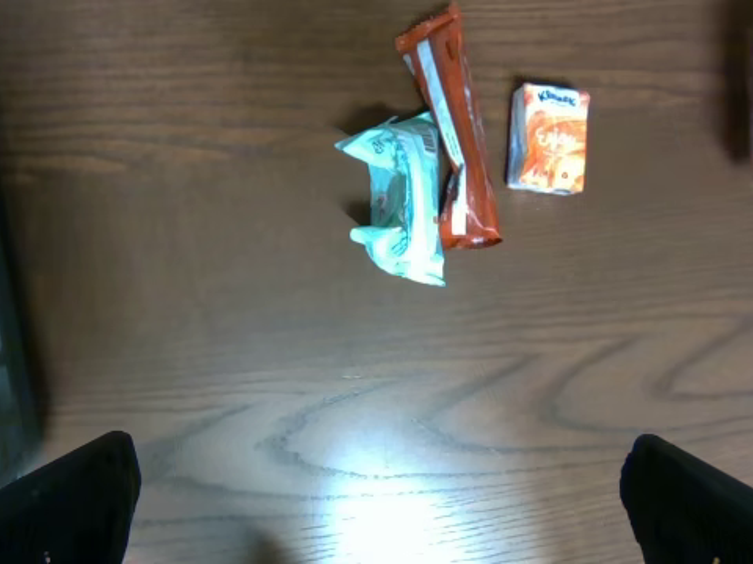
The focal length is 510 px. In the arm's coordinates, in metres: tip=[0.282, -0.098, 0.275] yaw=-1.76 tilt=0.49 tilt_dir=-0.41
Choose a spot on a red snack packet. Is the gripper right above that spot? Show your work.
Red snack packet: at (430, 44)
Going straight down, the gripper lands at: (330, 338)
Gap right in the picture ≈ 0.067 m
Gap up in the picture ≈ 0.212 m
Picture right, in the arm's axes = (cos(yaw), sin(yaw)) = (cos(-1.76), sin(-1.76)) = (-0.188, -0.982)
Picture up, in the arm's axes = (-sin(yaw), cos(yaw)) = (0.982, -0.188)
Move = gap right × picture right + gap up × picture up = 0.067 × (-0.188, -0.982) + 0.212 × (0.982, -0.188) = (0.196, -0.106) m
New position = tip + move = (0.282, -0.098) + (0.196, -0.106) = (0.478, -0.204) m
Distance to move = √(0.196² + (-0.106)²) = 0.223 m
Lined up (within 0.02 m)? 0.223 ≥ 0.02, so no
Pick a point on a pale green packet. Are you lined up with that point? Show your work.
Pale green packet: at (396, 148)
Going straight down, the gripper lands at: (330, 338)
Gap right in the picture ≈ 0.039 m
Gap up in the picture ≈ 0.130 m
Picture right, in the arm's axes = (cos(yaw), sin(yaw)) = (cos(-1.76), sin(-1.76)) = (-0.188, -0.982)
Picture up, in the arm's axes = (-sin(yaw), cos(yaw)) = (0.982, -0.188)
Move = gap right × picture right + gap up × picture up = 0.039 × (-0.188, -0.982) + 0.130 × (0.982, -0.188) = (0.120, -0.063) m
New position = tip + move = (0.282, -0.098) + (0.120, -0.063) = (0.402, -0.161) m
Distance to move = √(0.120² + (-0.063)²) = 0.136 m
Lined up (within 0.02 m)? 0.136 ≥ 0.02, so no
